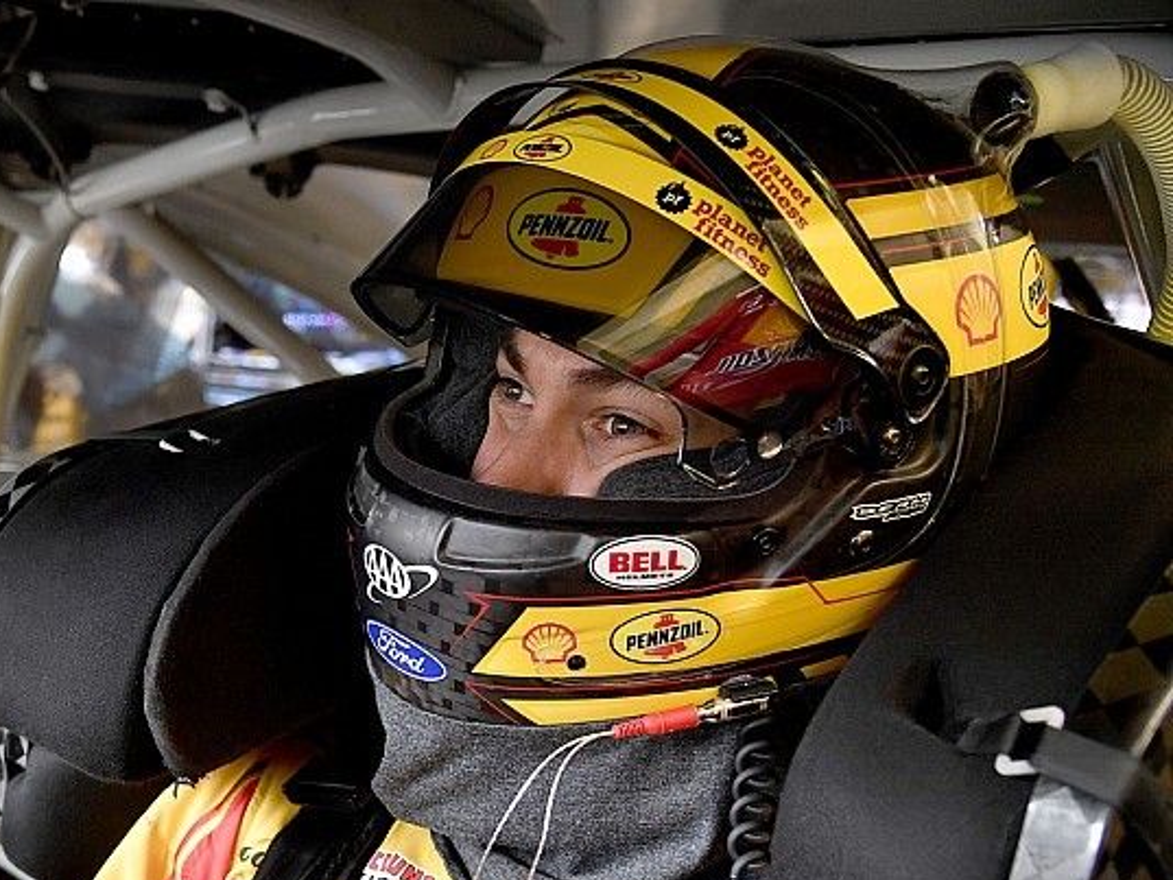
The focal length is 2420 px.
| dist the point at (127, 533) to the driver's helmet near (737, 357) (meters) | 0.289 |
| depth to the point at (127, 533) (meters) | 1.122 |
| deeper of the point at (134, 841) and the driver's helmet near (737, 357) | point at (134, 841) |
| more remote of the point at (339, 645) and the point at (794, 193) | point at (339, 645) |
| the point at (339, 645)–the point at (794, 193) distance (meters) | 0.339 |
